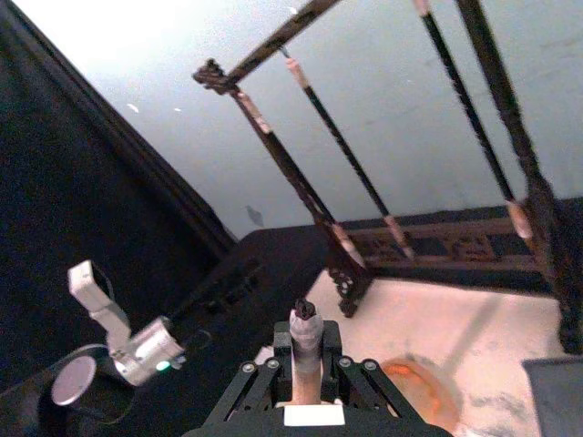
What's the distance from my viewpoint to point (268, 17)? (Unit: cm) 50.4 centimetres
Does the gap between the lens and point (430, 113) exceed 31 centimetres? yes
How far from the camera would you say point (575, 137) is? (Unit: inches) 15.0 inches
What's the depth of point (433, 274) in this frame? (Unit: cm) 46.1 centimetres
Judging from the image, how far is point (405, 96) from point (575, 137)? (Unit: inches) 7.5 inches
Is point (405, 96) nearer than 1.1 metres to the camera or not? yes
